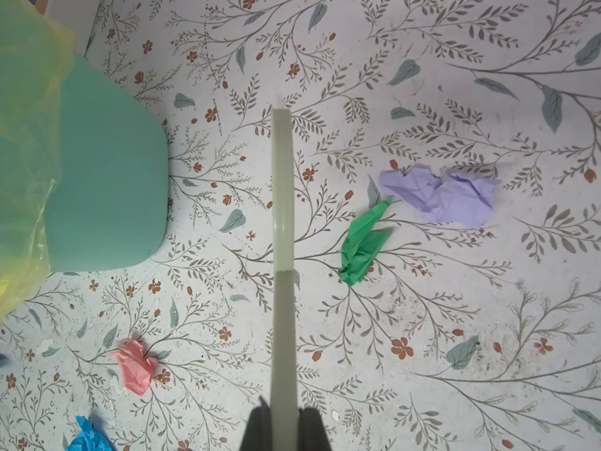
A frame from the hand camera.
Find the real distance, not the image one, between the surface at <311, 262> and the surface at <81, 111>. 236 millimetres
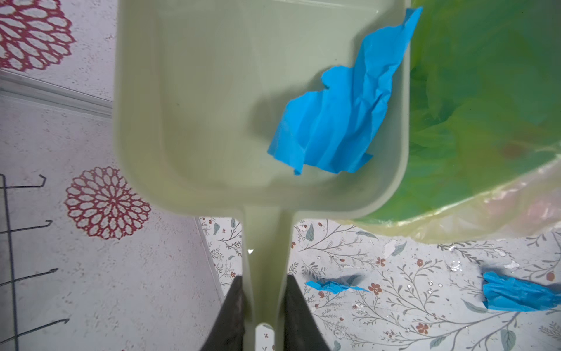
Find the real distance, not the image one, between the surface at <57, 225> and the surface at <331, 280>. 529 millimetres
